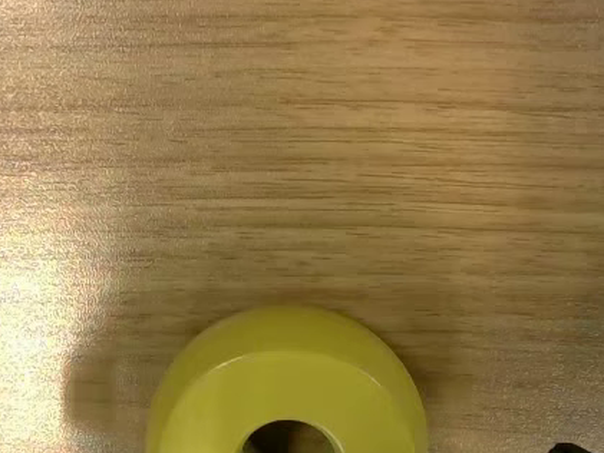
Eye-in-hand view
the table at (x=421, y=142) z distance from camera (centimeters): 10.1
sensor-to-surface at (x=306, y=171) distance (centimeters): 10.1
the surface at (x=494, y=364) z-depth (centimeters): 10.7
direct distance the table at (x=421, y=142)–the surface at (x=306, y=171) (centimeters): 2.1
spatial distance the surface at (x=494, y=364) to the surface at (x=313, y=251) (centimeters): 4.1
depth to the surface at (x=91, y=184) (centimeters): 10.0
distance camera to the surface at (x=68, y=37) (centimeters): 9.7
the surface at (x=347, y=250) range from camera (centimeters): 10.3
